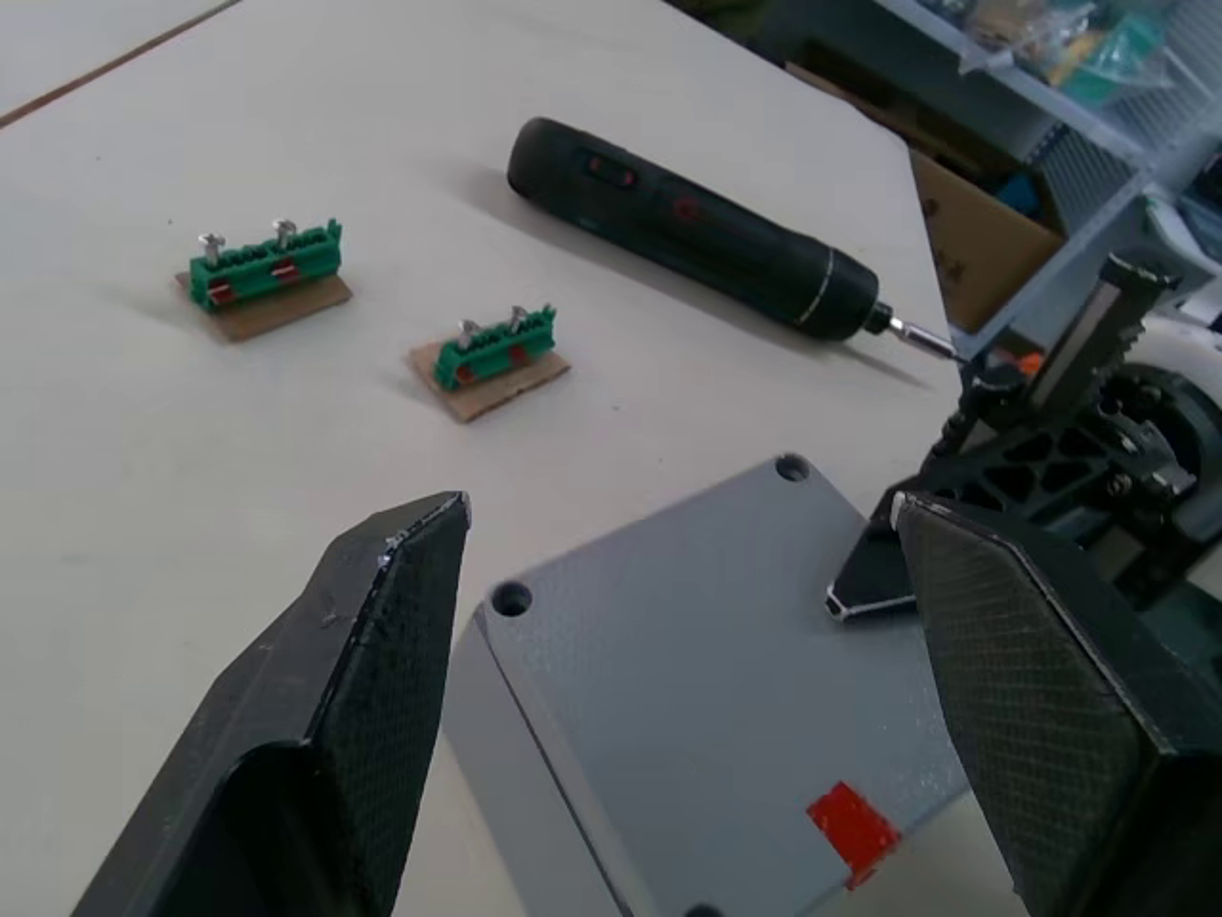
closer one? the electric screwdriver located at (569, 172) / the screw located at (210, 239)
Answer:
The screw.
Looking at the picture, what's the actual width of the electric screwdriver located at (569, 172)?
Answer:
3.3 cm.
